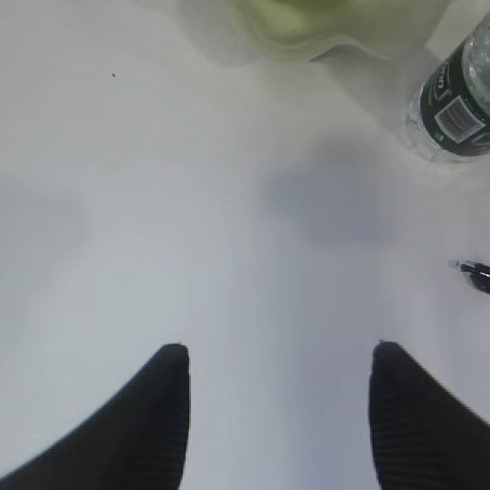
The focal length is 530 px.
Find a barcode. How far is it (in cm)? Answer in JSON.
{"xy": [457, 121], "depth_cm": 29.3}
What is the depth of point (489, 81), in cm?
25.6
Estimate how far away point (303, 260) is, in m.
0.330
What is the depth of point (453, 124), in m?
0.296
